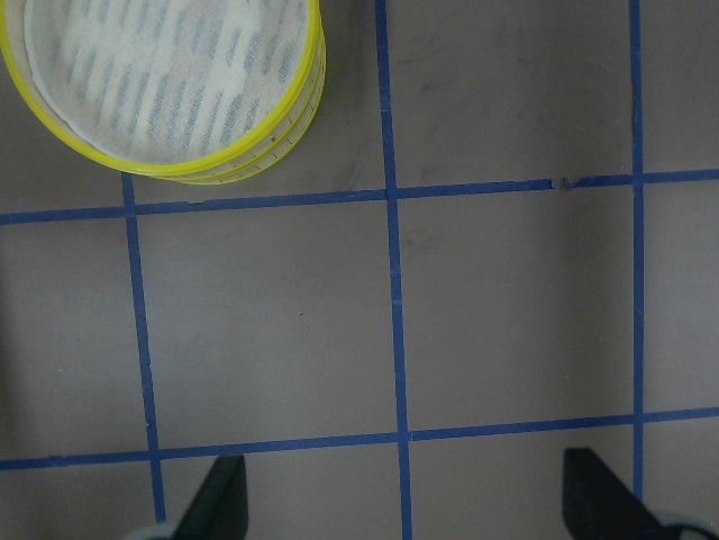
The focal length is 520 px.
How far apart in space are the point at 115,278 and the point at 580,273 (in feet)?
1.465

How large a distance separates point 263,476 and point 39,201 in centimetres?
33.7

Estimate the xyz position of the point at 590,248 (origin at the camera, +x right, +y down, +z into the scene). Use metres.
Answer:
(0.218, -0.018, 0.505)

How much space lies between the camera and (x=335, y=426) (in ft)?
1.689

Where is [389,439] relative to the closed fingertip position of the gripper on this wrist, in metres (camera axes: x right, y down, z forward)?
(0.012, 0.112, 0.359)

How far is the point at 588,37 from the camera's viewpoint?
0.482 metres

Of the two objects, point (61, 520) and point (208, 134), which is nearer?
point (208, 134)

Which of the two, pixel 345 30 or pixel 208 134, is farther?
pixel 345 30

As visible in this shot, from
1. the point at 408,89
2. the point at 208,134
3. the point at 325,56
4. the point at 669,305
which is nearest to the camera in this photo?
the point at 208,134

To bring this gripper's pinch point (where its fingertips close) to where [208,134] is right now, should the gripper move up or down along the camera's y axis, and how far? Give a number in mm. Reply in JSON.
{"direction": "up", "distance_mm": 161}

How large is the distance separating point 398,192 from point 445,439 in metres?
0.249

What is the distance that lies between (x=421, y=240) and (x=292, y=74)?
19.4cm

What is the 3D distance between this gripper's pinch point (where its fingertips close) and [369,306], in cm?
34.4

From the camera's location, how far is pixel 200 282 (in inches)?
19.43

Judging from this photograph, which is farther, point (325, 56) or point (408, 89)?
point (408, 89)

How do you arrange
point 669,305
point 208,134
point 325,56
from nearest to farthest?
point 208,134, point 325,56, point 669,305

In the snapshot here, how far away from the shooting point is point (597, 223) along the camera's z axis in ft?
1.649

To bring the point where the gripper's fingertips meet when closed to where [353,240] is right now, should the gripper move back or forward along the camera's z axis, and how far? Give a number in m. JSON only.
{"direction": "forward", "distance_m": 0.335}

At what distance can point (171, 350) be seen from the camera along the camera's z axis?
50.0 cm

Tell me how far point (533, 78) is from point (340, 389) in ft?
1.144

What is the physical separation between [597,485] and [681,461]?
0.511m

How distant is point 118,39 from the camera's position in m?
0.386

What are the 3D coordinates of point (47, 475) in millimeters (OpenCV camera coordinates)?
(-314, 206, 509)

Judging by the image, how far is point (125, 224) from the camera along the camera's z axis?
48.5 centimetres

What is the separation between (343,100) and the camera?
0.480 meters

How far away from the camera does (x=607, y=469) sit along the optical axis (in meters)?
0.129

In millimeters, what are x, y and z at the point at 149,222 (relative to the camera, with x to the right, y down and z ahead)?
(-202, -41, 485)
